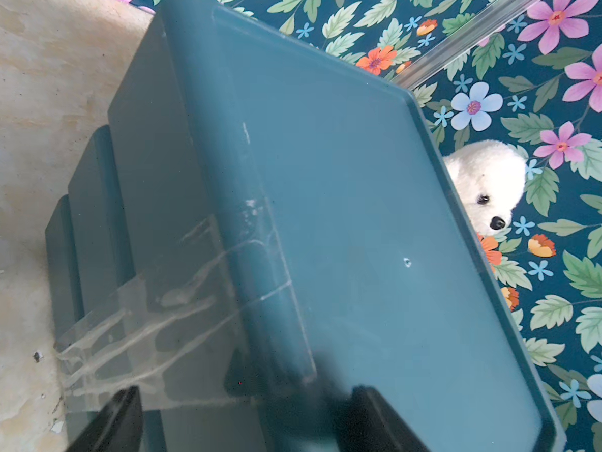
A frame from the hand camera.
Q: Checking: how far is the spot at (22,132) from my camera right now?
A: 25.2 centimeters.
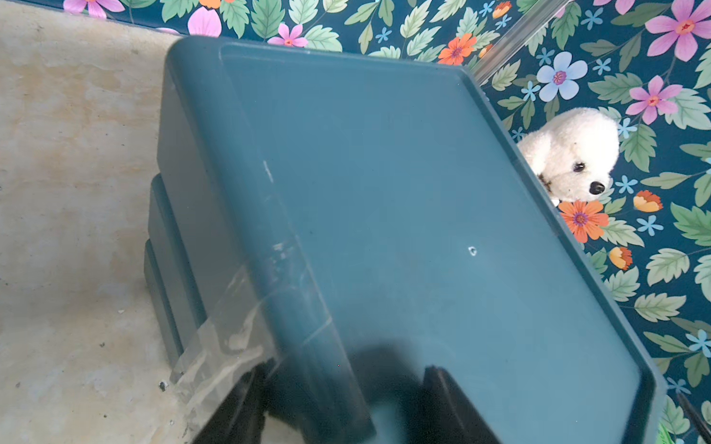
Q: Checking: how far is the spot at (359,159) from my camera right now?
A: 12.5 centimeters.
